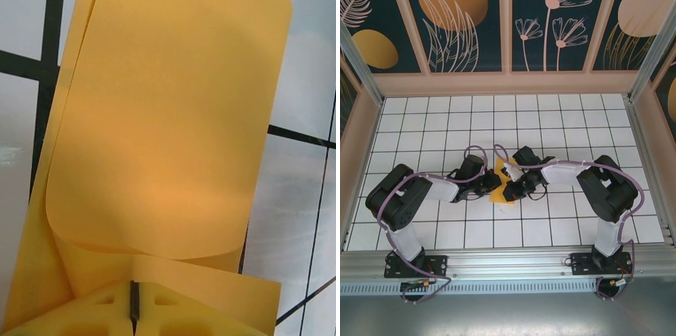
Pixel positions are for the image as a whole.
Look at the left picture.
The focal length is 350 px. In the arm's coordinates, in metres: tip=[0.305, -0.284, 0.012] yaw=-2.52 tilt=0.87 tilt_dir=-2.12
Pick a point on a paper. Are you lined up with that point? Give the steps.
Paper: at (158, 117)
Going straight down, the gripper lands at: (124, 295)
Error right in the image ≈ 0.011 m
Error up in the image ≈ 0.048 m
Image right, in the arm's axes = (cos(yaw), sin(yaw)) = (cos(-2.52), sin(-2.52)) = (-0.813, -0.582)
Image up, in the arm's axes = (-sin(yaw), cos(yaw)) = (0.582, -0.813)
Move = error right · image right + error up · image up = 0.011 · (-0.813, -0.582) + 0.048 · (0.582, -0.813) = (0.019, -0.045) m
New position = tip + move = (0.305, -0.284) + (0.019, -0.045) = (0.324, -0.329) m
Distance to move = √(0.019² + (-0.045)²) = 0.049 m
Lined up (within 0.02 m)? 0.049 ≥ 0.02, so no
